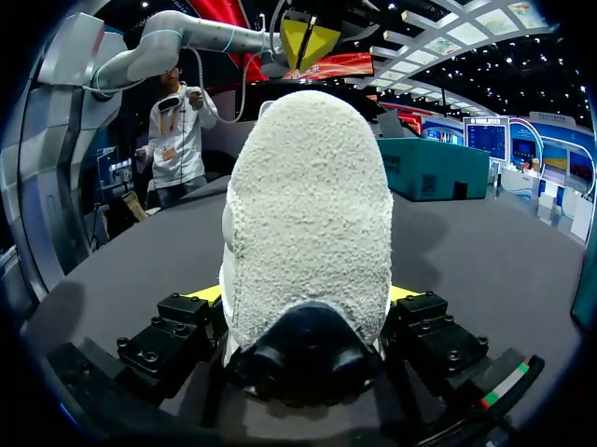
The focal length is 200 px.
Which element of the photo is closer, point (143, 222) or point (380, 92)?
point (143, 222)

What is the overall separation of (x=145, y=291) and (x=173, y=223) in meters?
0.211

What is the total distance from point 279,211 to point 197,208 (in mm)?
422

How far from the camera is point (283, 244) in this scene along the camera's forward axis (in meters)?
0.061

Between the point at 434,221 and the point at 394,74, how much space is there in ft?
22.438

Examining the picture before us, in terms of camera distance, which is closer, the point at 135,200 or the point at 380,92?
the point at 135,200

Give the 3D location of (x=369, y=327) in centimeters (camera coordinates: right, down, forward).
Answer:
(2.4, 4.1, 6.0)

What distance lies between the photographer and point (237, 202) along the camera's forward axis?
65 mm

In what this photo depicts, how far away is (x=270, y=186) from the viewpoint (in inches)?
2.52

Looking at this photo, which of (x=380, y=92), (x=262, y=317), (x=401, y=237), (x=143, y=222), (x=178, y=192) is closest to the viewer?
(x=262, y=317)

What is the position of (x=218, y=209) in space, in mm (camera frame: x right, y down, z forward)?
(-178, -11, 393)

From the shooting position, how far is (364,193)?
65 mm

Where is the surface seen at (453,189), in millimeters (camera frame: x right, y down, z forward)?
(371, -61, 381)

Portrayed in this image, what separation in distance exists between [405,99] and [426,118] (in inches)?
38.75

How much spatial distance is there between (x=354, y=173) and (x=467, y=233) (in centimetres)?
28.7

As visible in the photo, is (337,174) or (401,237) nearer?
(337,174)

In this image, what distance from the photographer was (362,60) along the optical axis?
13.700 ft

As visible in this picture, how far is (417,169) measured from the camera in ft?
1.213

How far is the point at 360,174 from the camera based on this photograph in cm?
6.5

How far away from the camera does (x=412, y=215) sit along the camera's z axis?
311mm

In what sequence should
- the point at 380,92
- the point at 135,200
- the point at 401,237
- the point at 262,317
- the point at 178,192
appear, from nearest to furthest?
the point at 262,317, the point at 401,237, the point at 178,192, the point at 135,200, the point at 380,92

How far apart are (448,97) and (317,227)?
7.808 metres

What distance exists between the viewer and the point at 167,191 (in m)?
1.072
